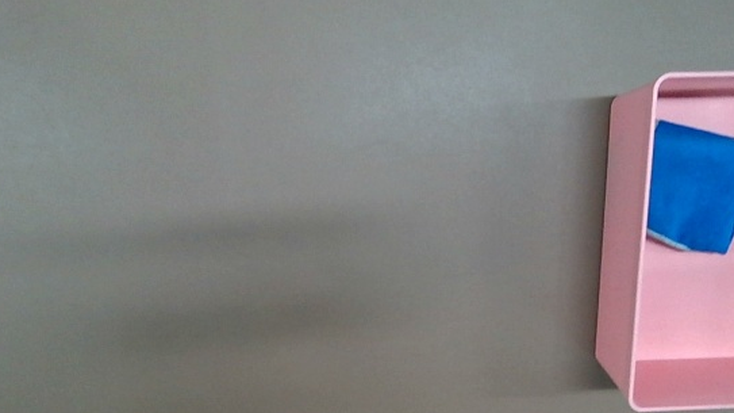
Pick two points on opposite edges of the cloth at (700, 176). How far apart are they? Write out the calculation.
Physical span ~ 12.5 cm
Opposite edges: (691, 249), (706, 131)
Apparent span = sqrt((706 - 691)**2 + (249 - 131)**2) = 119 px
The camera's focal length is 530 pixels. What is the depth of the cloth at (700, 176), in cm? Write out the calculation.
Distance from the camera = focal length * physical span / apparent span = 530 * 12.5 / 119 = 55.7 cm
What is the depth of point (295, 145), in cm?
55.9
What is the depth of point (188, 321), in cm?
59.8
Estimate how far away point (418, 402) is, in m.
0.625
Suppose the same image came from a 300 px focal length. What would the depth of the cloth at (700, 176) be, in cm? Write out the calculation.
Distance from the camera = focal length * physical span / apparent span = 300 * 12.5 / 119 = 31.5 cm
